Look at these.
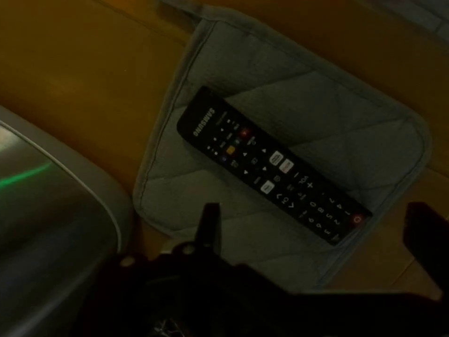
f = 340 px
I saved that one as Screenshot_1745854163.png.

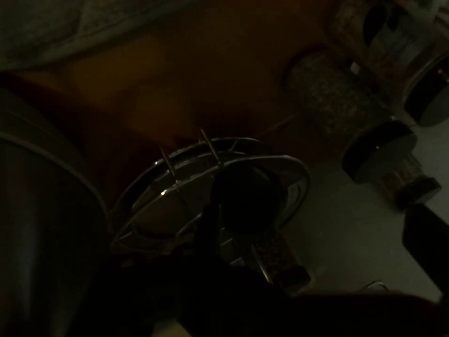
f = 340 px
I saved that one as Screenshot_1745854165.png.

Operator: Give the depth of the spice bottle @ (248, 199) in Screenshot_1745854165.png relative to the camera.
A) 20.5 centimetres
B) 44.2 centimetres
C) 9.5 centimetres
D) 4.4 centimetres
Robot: A) 20.5 centimetres
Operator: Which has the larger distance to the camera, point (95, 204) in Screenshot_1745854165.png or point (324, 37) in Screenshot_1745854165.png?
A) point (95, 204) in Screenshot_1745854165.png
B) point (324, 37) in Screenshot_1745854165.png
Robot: B) point (324, 37) in Screenshot_1745854165.png
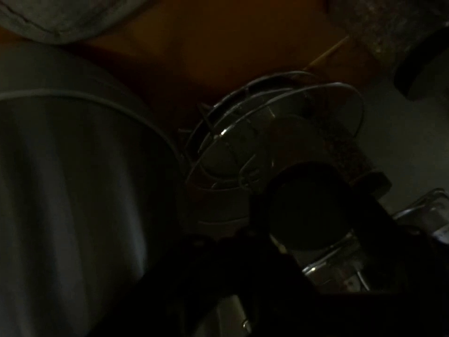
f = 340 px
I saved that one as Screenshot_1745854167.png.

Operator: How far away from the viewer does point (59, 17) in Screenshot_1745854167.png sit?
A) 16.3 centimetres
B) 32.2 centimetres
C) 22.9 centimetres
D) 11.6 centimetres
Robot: A) 16.3 centimetres
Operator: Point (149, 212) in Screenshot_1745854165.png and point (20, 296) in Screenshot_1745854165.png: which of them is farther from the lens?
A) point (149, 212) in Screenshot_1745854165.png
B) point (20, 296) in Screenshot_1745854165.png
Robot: A) point (149, 212) in Screenshot_1745854165.png
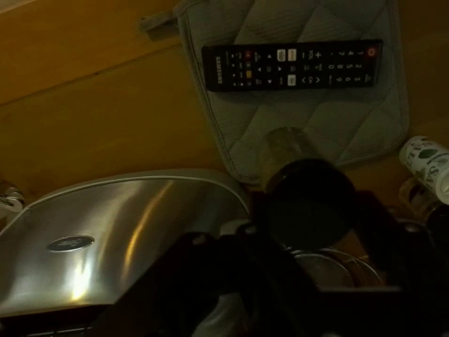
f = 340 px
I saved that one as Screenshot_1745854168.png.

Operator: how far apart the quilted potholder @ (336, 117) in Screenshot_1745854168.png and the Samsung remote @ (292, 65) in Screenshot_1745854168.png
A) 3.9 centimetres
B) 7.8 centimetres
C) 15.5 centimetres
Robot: B) 7.8 centimetres
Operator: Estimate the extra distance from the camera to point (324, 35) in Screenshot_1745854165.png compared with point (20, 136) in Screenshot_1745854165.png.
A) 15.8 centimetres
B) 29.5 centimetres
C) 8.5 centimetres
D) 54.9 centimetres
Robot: C) 8.5 centimetres
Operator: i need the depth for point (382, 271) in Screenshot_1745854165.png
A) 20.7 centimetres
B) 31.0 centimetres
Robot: B) 31.0 centimetres
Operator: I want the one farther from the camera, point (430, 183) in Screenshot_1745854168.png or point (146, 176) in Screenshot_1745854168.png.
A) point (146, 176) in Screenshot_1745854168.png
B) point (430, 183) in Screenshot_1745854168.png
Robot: A) point (146, 176) in Screenshot_1745854168.png
